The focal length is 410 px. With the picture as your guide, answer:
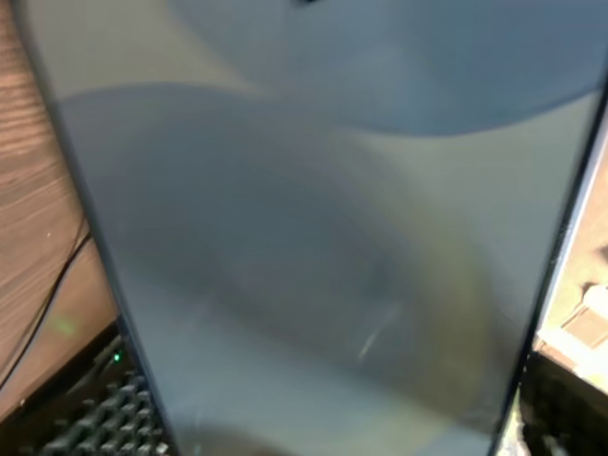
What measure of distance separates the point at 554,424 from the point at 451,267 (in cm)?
3.6

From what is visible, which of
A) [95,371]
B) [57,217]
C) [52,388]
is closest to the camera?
[57,217]

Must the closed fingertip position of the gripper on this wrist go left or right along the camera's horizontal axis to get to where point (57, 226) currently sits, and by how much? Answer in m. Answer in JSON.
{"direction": "left", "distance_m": 0.205}

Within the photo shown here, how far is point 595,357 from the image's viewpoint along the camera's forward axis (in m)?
0.919

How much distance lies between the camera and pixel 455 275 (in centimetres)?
8.5

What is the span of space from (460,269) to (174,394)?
6.7cm

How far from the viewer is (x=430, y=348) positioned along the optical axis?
0.089 meters

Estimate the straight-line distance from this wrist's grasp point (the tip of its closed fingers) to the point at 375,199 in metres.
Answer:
0.042

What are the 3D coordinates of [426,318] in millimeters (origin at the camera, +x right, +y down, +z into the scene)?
(27, 20, 88)

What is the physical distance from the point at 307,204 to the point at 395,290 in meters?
0.026

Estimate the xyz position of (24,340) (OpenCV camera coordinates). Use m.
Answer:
(-0.255, 0.103, 0.391)

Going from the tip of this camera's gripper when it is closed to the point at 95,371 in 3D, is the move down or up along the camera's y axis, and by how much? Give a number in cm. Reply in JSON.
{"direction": "down", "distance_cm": 14.0}

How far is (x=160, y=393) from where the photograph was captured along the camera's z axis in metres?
0.092

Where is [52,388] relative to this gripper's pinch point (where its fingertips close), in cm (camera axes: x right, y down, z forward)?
(-28.7, 14.6, 38.3)

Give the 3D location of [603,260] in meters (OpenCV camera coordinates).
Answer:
(0.621, 0.067, 0.809)

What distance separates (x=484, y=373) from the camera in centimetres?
8.8

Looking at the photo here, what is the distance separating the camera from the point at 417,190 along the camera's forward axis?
8.4 cm

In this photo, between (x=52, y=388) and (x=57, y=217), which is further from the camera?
(x=52, y=388)

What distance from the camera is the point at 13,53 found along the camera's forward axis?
0.765 feet

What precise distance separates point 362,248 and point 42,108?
269 mm

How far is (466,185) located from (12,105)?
270 millimetres

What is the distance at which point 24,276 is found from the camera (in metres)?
0.343

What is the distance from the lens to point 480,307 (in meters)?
0.086

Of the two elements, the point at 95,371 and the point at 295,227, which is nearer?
the point at 295,227

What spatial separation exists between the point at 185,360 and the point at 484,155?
0.251 ft

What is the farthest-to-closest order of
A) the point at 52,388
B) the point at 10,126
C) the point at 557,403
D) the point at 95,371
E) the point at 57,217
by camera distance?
the point at 95,371 → the point at 52,388 → the point at 57,217 → the point at 10,126 → the point at 557,403

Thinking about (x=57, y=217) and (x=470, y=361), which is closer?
(x=470, y=361)
